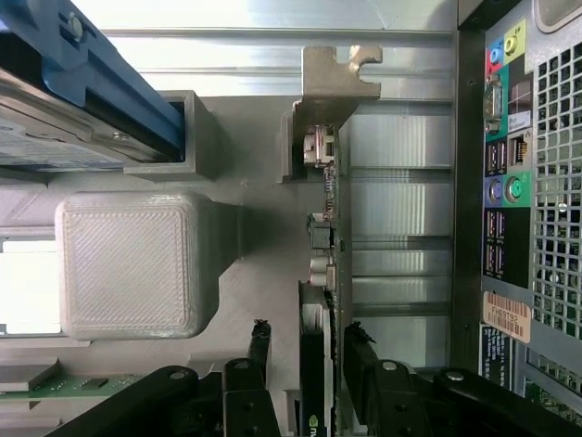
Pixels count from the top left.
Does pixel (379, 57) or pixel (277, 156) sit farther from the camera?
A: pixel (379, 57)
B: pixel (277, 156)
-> B
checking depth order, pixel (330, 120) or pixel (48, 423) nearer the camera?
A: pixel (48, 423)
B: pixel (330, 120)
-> B
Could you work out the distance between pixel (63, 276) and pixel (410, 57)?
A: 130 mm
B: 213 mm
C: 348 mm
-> B
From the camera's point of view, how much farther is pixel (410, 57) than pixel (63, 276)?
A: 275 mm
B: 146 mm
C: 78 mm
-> B
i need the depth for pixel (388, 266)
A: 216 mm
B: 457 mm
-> A
